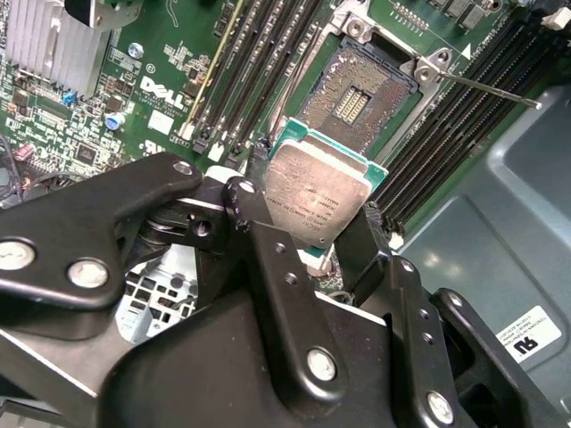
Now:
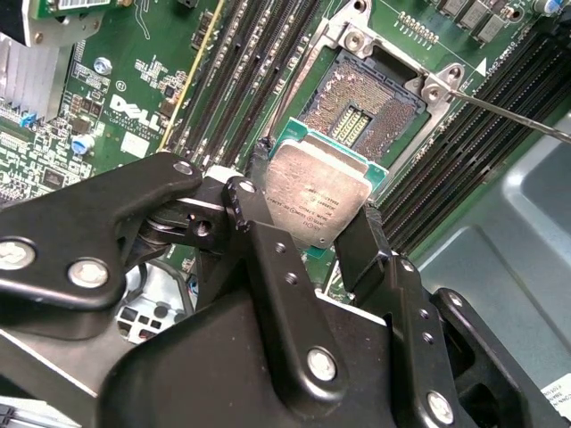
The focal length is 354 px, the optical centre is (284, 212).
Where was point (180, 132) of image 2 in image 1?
[202, 110]
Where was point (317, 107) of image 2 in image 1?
[323, 87]
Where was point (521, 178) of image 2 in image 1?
[504, 152]
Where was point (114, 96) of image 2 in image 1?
[144, 78]
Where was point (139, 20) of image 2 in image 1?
[169, 10]
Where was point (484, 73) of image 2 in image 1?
[469, 57]
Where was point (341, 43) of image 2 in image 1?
[344, 30]
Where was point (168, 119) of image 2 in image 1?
[191, 97]
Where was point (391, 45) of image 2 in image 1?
[387, 31]
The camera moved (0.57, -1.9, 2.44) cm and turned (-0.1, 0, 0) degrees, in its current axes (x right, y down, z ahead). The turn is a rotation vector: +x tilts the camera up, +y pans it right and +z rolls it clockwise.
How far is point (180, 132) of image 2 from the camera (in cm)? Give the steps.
Same point in image 1: (202, 110)
Lens distortion: small
Without the rotation = (202, 110) rotated by (0.1, 0, 0) degrees = (202, 109)
Disparity in y = 109 - 132 = -23 px
Pixels from centre = 109 - 212 = -103 px
Depth = (focal length * move down - pixels from centre * move ahead) / disparity = (354 * (-1.9) - (-103) * 2.44) / (-23) = (-672.6 - (-251.32)) / (-23) = -421.28 / (-23) = 18.3 cm
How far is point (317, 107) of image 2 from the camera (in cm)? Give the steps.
Same point in image 1: (323, 87)
Lens distortion: small
Without the rotation = (323, 87) rotated by (0.1, 0, 0) degrees = (323, 86)
Disparity in y = 86 - 107 = -21 px
Pixels from centre = 86 - 212 = -126 px
Depth = (focal length * move down - pixels from centre * move ahead) / disparity = (354 * (-1.9) - (-126) * 2.44) / (-21) = (-672.6 - (-307.44)) / (-21) = -365.16 / (-21) = 17.4 cm
